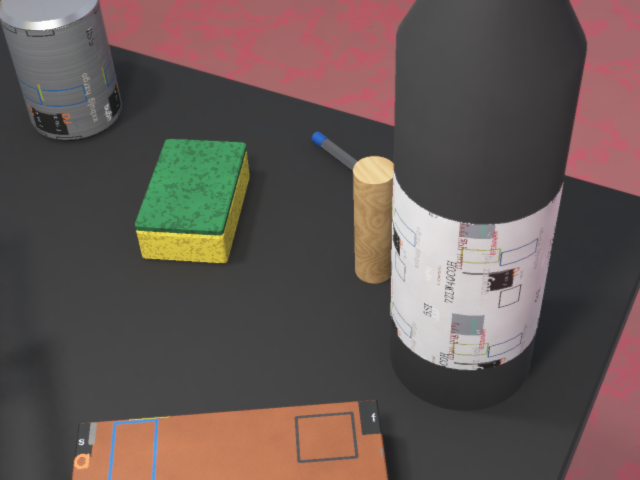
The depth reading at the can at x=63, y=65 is 0.738 meters.
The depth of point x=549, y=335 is 0.633 meters.
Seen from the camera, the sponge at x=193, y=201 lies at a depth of 0.685 meters.
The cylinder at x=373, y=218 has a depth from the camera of 0.627 meters.
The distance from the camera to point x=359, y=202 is 0.624 meters.
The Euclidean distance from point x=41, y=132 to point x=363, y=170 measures 0.307 meters.
